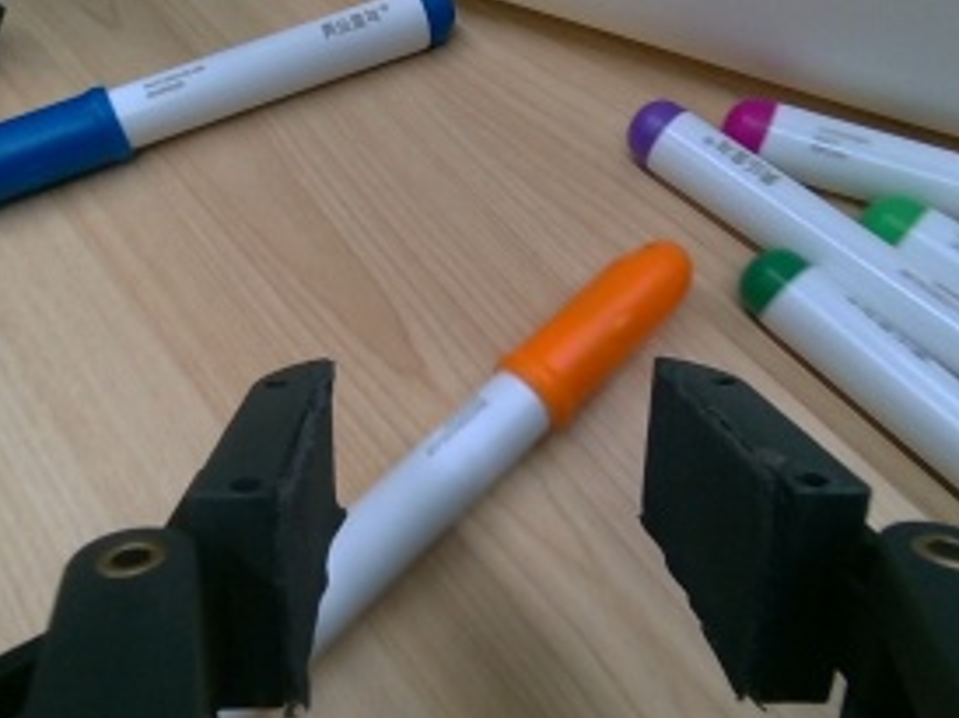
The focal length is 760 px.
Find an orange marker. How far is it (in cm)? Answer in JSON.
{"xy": [558, 369], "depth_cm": 14.5}
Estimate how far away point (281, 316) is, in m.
0.167
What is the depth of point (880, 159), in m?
0.165
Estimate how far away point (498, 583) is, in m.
0.139
